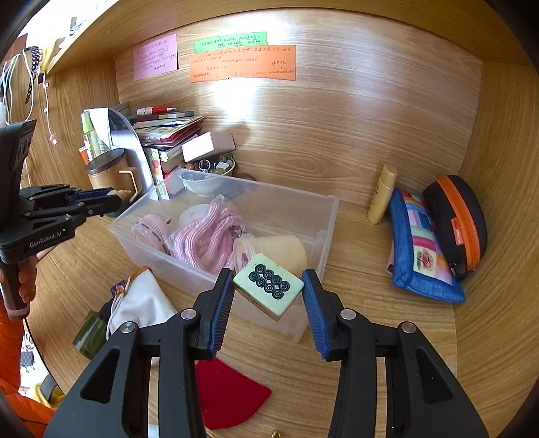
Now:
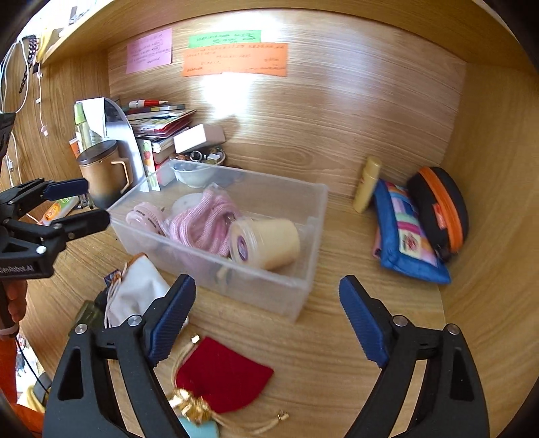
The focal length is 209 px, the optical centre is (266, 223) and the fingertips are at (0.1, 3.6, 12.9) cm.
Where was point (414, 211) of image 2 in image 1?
[431, 224]
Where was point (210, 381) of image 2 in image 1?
[206, 398]
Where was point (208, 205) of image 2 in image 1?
[214, 218]
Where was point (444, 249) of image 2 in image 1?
[460, 267]
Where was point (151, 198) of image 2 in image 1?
[160, 206]
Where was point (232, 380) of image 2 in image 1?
[229, 398]
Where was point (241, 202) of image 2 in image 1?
[249, 214]
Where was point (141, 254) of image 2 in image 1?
[146, 267]
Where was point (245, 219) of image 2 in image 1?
[248, 237]
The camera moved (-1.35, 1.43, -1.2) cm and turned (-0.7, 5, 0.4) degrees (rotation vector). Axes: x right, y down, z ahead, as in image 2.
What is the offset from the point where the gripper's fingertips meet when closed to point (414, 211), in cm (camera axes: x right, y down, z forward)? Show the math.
Match in image 1: (431, 224)
Lens distortion: too large to triangulate
Depth ~ 26.1 cm
Right of the camera ~ 22.9 cm
Down from the camera ~ -1.9 cm
Offset = (right, down, depth) - fingertips = (22.9, -1.9, 26.1) - (0.1, 3.6, 12.9) = (22.8, -5.5, 13.2) cm
Between the fingers? no
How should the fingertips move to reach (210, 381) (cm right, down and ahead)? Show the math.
Match in image 1: (206, 398)
Lens distortion: too large to triangulate
Depth ~ 13.9 cm
Right of the camera ~ -4.9 cm
Down from the camera ~ 13.9 cm
Offset = (right, down, depth) - fingertips = (-4.9, 13.9, 13.9) - (0.1, 3.6, 12.9) = (-5.0, 10.3, 1.0) cm
Between the fingers? no
